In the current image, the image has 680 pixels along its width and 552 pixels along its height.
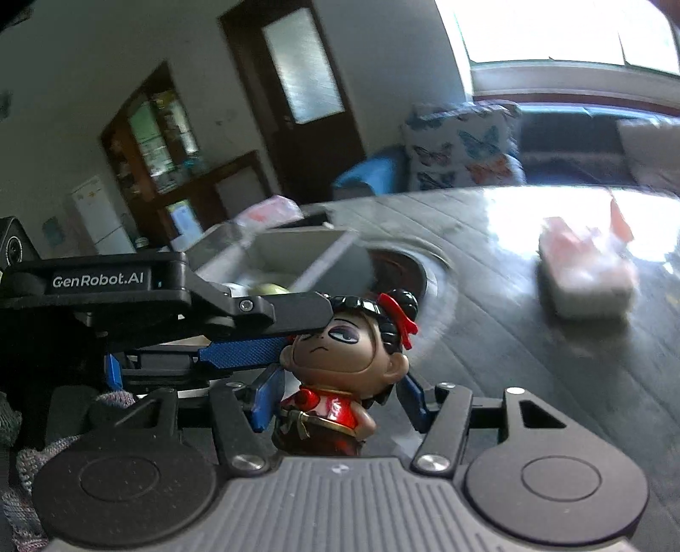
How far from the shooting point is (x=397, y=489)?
4.8cm

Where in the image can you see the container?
(315, 255)

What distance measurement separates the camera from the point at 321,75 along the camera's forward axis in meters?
2.095

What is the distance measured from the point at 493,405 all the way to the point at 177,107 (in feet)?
12.160

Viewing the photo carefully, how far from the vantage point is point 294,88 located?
7.397 ft

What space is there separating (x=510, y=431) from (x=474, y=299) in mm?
249

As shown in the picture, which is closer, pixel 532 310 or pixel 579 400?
pixel 579 400

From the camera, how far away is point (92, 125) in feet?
9.935

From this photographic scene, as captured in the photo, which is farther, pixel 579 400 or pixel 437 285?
pixel 437 285

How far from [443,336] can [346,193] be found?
1.217 meters

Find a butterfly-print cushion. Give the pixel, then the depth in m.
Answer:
(459, 149), 1.387 m

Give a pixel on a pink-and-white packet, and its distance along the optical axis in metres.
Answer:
(587, 272), 0.198 metres

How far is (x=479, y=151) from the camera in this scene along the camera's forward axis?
4.377 ft

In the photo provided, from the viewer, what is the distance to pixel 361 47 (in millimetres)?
1564

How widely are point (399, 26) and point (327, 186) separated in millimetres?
1426

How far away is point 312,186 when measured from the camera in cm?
258.9

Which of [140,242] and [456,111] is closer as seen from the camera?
[456,111]

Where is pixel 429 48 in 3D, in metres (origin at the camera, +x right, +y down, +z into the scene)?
(0.534, -1.460, 1.409)

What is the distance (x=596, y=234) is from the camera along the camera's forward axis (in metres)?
0.202

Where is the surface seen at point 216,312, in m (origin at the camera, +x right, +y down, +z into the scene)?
(-0.048, 0.008, 0.118)

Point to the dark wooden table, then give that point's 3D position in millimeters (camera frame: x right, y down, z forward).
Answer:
[489,297], at (148, 5, 288)
